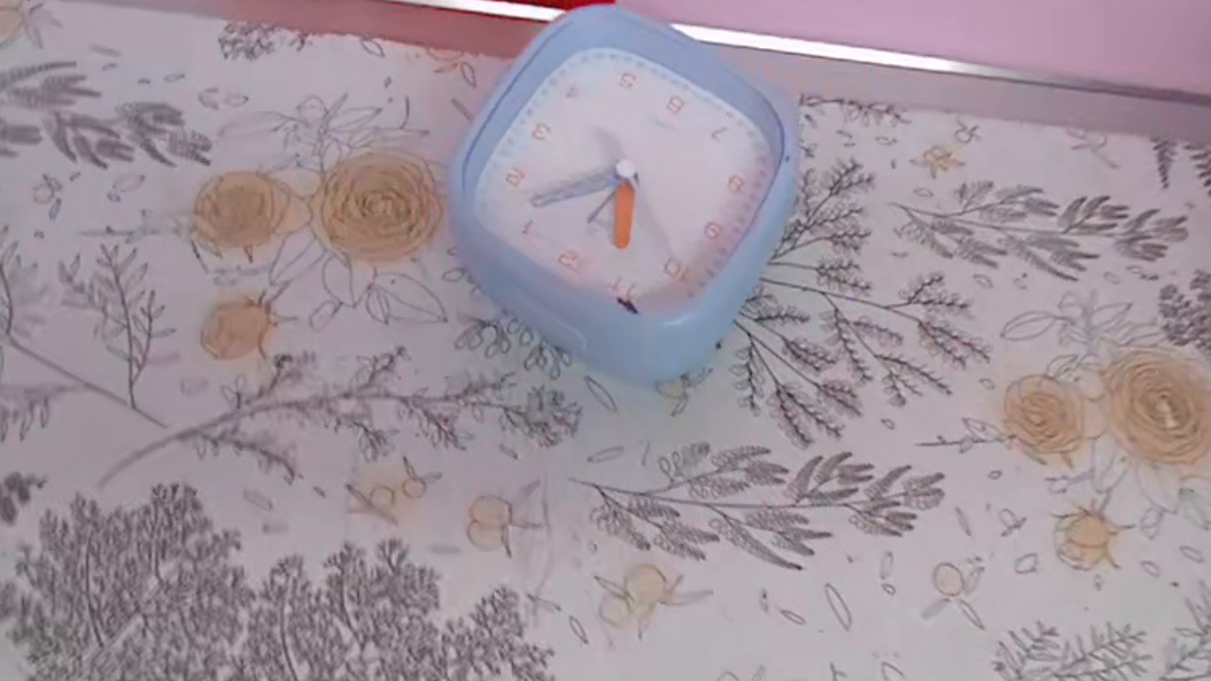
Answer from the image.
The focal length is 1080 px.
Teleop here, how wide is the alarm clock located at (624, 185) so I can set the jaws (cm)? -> 9.5 cm
